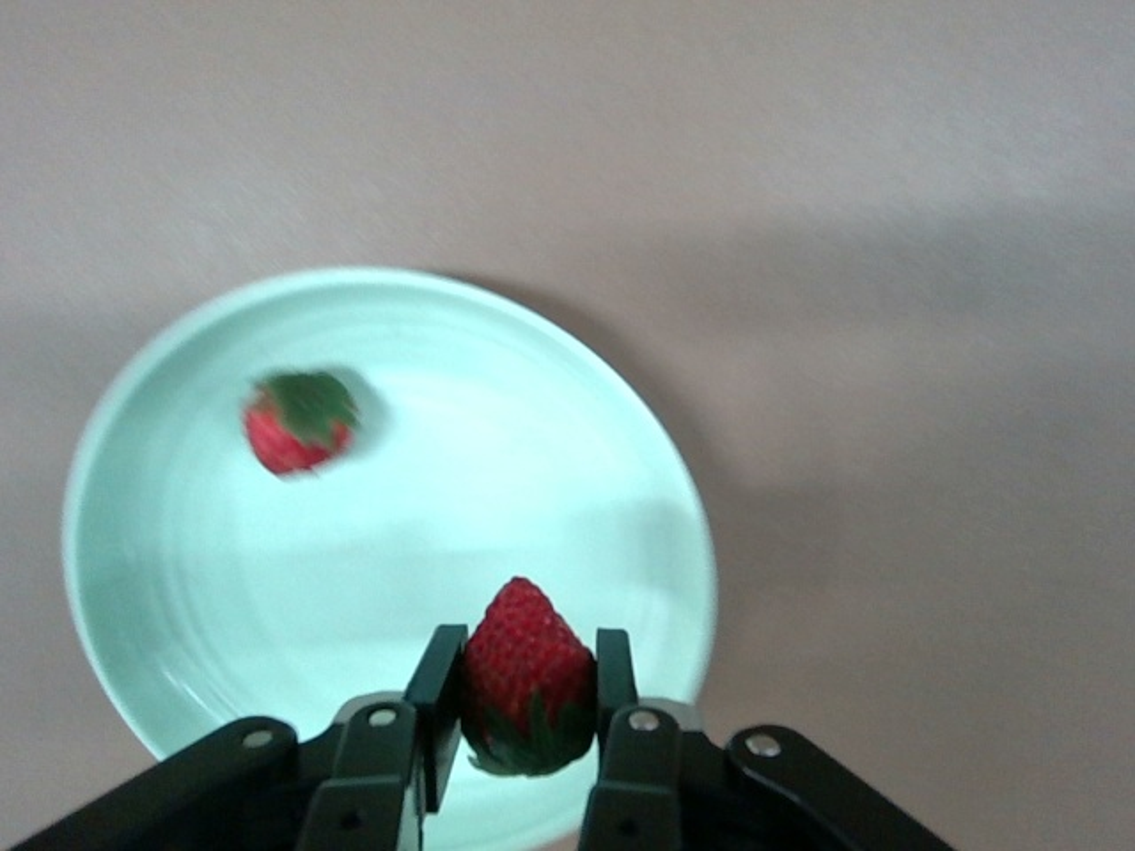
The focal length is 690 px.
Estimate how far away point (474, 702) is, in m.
0.141
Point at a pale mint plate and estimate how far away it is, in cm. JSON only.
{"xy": [238, 593], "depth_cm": 23.7}
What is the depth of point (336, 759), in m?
0.106
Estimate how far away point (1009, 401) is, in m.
0.216
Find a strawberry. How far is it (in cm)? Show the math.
Pixel: (525, 669)
Endpoints: (528, 580), (528, 773)
Apparent span = 773 − 580 = 193 px
Actual span ≈ 4.1 cm
Depth = focal length × actual span ÷ apparent span = 690 × 4.1 ÷ 193 = 14.7 cm
